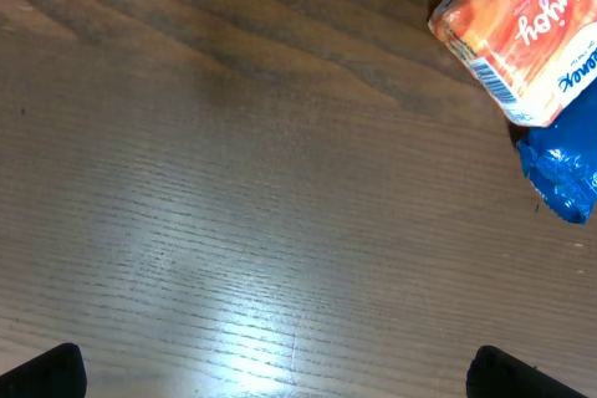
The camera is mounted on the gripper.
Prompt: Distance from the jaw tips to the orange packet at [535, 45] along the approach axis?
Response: 0.122 metres.

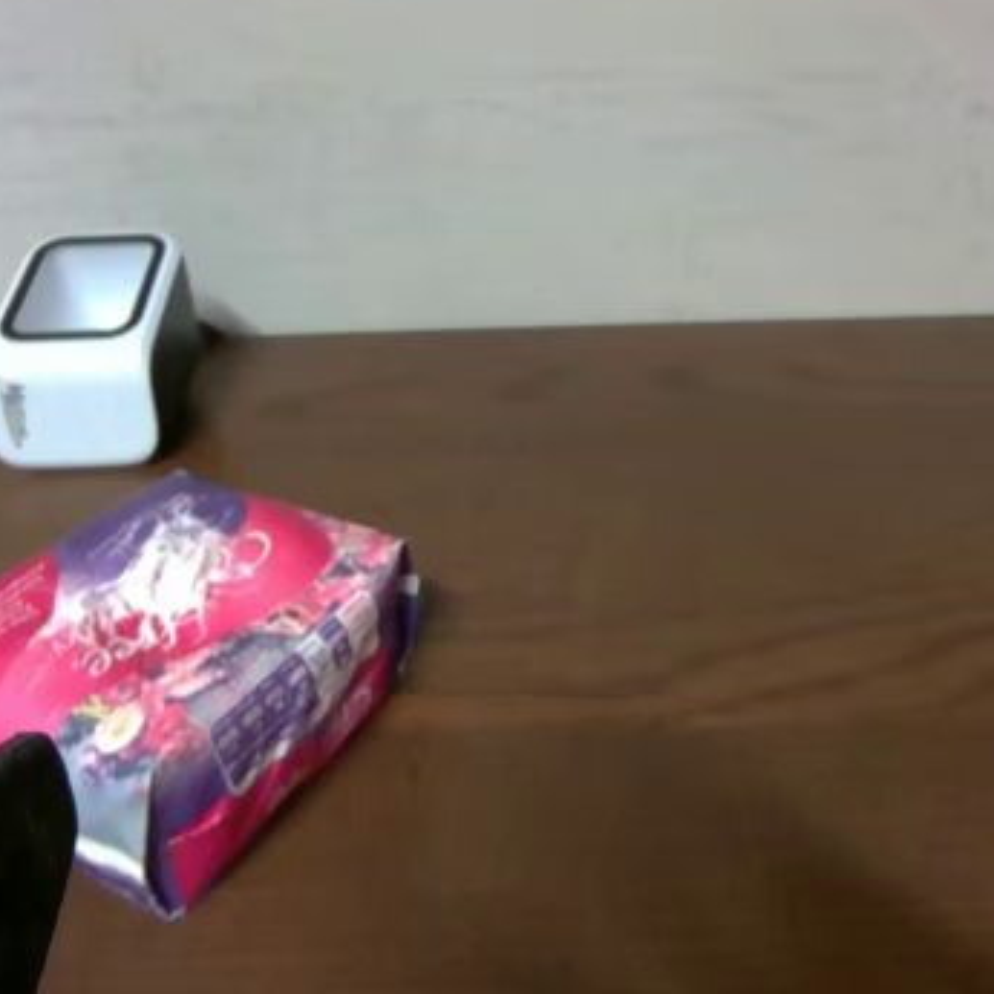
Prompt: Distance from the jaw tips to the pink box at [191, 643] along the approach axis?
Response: 0.161 metres.

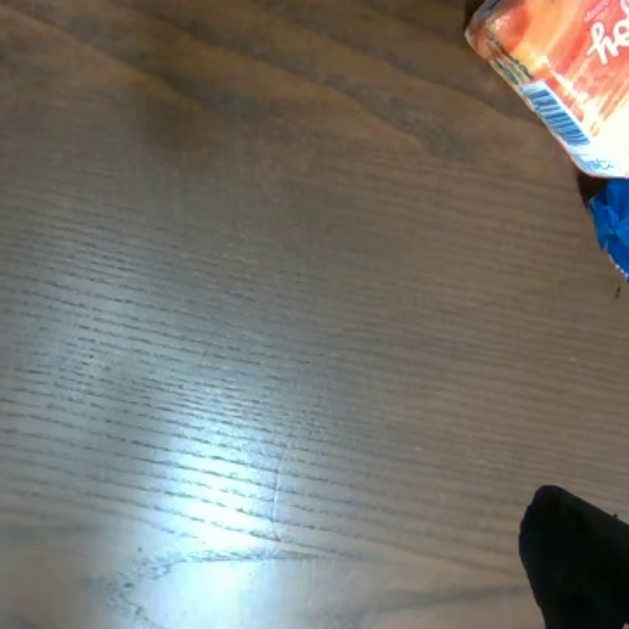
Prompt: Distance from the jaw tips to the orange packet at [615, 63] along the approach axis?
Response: 0.122 metres.

